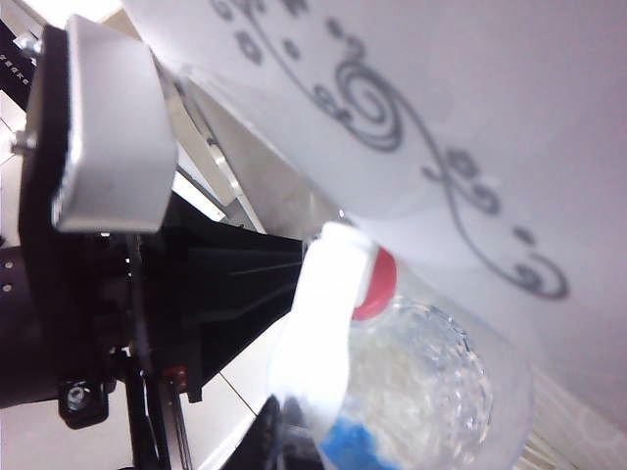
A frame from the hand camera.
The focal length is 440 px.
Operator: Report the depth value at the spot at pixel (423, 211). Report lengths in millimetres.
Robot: 65
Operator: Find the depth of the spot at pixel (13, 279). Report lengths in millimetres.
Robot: 146
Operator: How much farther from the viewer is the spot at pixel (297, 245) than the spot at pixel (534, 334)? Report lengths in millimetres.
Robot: 123
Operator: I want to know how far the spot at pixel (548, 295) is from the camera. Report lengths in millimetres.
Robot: 56
